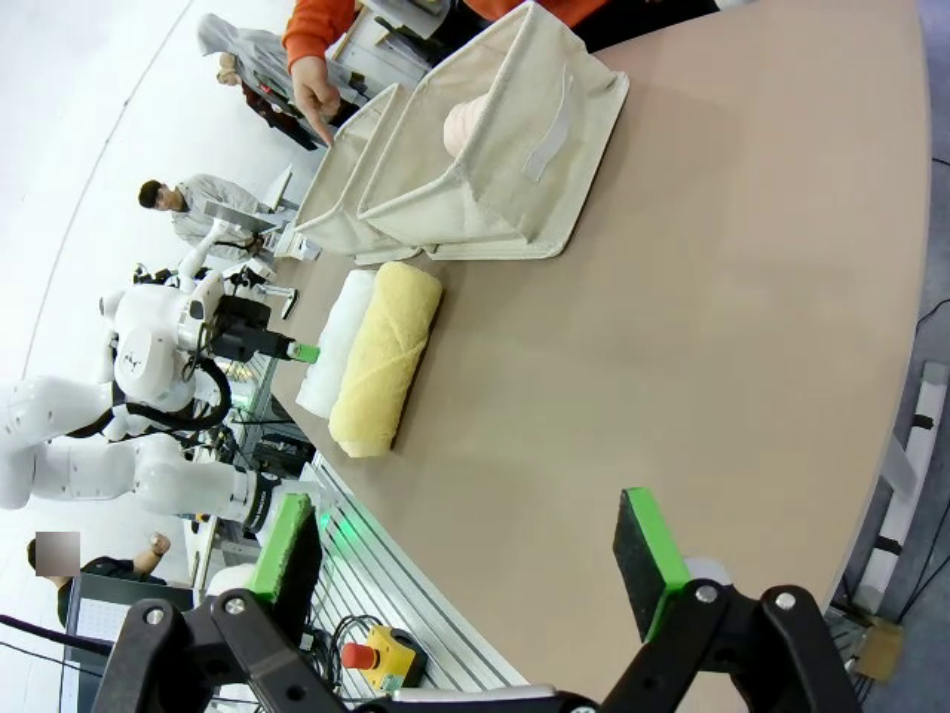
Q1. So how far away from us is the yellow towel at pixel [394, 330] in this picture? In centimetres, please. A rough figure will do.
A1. 59 cm

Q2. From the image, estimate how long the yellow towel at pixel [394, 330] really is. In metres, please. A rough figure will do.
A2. 0.22 m

